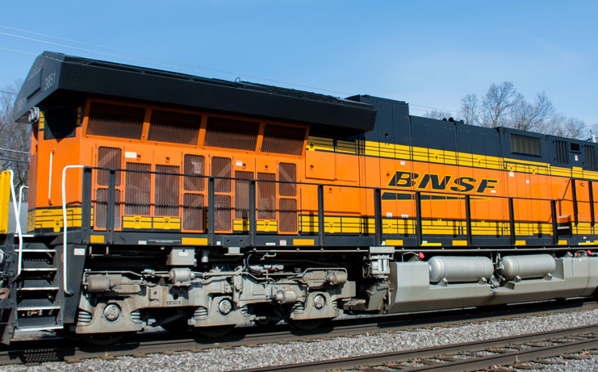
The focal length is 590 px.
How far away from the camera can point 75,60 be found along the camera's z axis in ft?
25.9

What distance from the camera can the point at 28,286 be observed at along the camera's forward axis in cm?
708

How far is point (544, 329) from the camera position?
413 inches

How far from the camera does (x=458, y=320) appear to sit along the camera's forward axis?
36.8 ft

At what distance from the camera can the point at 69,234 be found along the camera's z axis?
7681 millimetres

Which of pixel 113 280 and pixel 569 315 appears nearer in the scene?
pixel 113 280

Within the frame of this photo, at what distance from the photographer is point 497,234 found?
40.0 feet

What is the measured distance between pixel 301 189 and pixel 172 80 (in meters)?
2.85

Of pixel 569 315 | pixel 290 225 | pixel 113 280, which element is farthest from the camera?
pixel 569 315

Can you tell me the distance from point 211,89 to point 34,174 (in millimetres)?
2961

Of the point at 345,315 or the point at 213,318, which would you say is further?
the point at 345,315

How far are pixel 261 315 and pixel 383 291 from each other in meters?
2.15

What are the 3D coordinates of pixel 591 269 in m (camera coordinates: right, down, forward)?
(6.44, 1.84, 12.91)

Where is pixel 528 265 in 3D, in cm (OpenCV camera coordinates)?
(464, 160, 1190)

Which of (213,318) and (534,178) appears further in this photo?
(534,178)

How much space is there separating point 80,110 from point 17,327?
10.1ft

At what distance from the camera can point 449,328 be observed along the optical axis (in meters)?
10.3

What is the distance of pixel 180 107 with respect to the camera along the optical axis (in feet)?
29.1

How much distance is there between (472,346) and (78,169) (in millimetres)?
6060

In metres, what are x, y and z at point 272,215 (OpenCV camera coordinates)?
(-0.43, 0.47, 9.61)

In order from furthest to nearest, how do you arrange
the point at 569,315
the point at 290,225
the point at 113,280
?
1. the point at 569,315
2. the point at 290,225
3. the point at 113,280

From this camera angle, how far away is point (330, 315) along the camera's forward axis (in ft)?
31.9

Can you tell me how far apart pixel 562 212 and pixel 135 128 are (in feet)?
32.5
